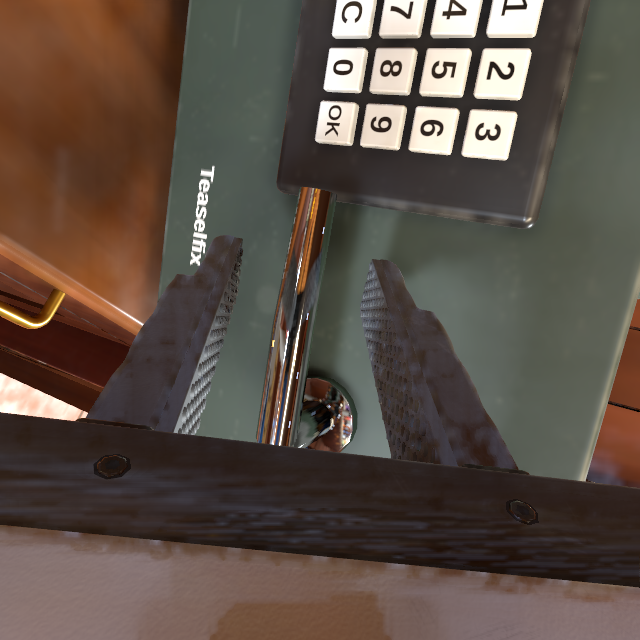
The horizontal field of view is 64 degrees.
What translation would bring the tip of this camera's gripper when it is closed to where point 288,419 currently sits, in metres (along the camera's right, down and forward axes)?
(-0.006, 0.058, 0.003)

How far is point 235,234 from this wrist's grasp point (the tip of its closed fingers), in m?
0.079

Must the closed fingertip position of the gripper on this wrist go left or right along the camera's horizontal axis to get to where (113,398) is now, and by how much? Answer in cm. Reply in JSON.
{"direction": "left", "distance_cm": 3.3}

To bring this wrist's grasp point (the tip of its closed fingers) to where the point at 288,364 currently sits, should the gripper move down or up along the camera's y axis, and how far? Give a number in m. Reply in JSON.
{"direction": "down", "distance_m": 0.035}

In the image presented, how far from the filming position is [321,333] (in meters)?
0.253

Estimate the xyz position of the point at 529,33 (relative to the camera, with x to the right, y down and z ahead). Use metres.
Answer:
(0.076, -0.104, 0.187)

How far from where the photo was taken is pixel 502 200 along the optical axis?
7.85 inches

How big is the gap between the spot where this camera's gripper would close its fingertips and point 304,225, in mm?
21

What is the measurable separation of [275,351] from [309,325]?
0.056ft

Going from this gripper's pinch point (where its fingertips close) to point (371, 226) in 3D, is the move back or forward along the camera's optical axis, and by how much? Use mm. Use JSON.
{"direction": "forward", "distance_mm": 28}

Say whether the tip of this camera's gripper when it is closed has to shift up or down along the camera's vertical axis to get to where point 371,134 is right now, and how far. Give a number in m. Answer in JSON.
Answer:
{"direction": "up", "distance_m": 0.061}

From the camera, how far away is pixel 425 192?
213 millimetres

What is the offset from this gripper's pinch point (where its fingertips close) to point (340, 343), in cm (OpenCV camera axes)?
(1.7, 2.9, 4.1)

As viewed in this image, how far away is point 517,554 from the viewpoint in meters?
0.068

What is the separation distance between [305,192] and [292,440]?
3.96 inches

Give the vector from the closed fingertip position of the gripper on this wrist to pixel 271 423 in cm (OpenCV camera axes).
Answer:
(-1.3, 6.0, 0.3)

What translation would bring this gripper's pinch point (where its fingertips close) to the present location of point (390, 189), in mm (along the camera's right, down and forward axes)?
(37, -38, 12)

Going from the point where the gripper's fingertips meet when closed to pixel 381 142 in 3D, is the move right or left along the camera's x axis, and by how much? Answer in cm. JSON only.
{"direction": "right", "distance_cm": 3.2}

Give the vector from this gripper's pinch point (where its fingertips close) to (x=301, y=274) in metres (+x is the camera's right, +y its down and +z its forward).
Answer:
(0.000, 0.000, -0.008)
